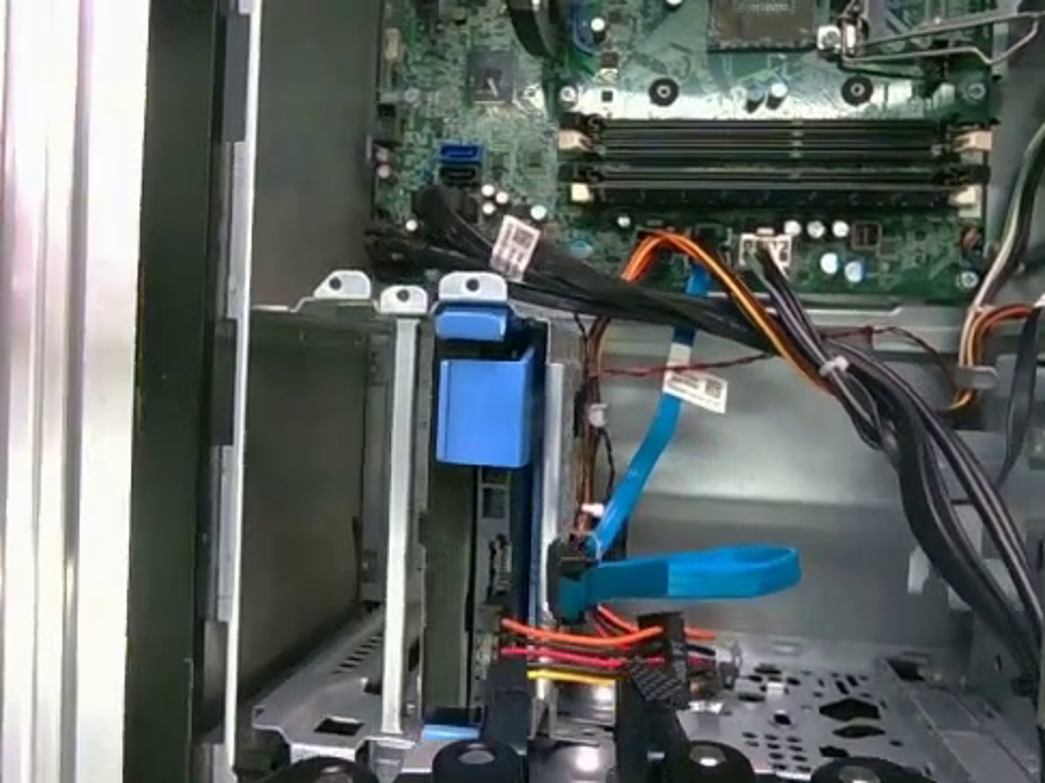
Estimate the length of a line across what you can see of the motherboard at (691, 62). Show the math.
Physical size ~ 24.4 cm
Endpoints: (383, 50), (991, 74)
Apparent size = sqrt((991 - 383)**2 + (74 - 50)**2) = 608 px
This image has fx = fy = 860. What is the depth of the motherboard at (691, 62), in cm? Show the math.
Depth = focal length * physical size / apparent size = 860 * 24.4 / 608 = 34.5 cm
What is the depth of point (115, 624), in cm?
40.7
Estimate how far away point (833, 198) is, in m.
0.32
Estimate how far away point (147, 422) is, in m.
0.21
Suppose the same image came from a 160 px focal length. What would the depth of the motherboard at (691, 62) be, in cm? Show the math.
Depth = focal length * physical size / apparent size = 160 * 24.4 / 608 = 6.4 cm
